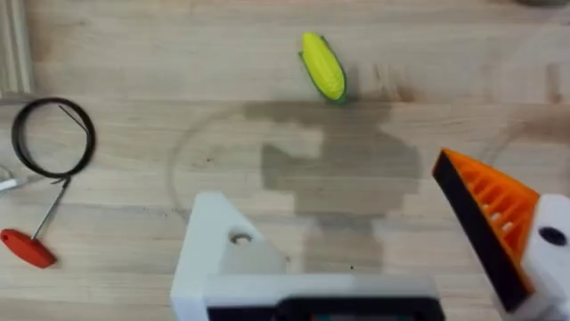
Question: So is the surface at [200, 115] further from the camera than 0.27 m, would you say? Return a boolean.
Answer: True

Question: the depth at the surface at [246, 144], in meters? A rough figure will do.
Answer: The depth is 0.41 m.

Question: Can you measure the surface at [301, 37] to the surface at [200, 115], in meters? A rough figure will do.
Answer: Roughly 0.16 m.

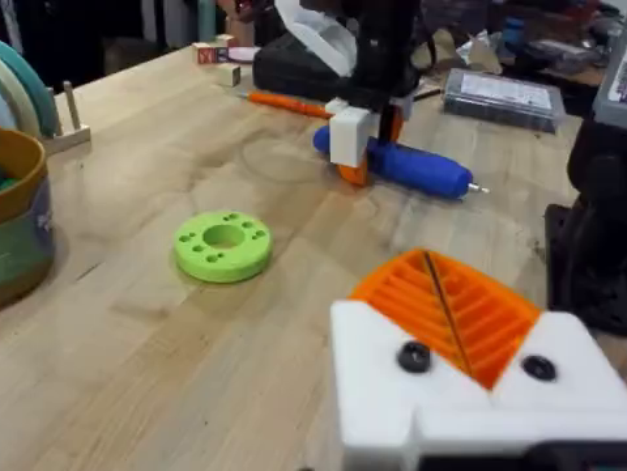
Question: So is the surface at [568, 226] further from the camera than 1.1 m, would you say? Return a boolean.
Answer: False

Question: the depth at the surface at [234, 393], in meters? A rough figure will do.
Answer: The depth is 0.32 m.

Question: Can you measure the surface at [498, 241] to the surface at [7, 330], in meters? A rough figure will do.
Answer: Roughly 0.46 m.

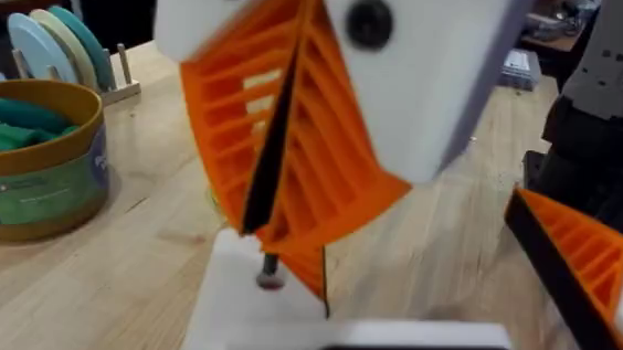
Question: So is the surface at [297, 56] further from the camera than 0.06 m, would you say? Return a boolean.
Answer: True

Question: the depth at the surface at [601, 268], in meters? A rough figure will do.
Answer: The depth is 0.18 m.

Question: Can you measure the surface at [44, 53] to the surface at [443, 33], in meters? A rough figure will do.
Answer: Roughly 0.55 m.

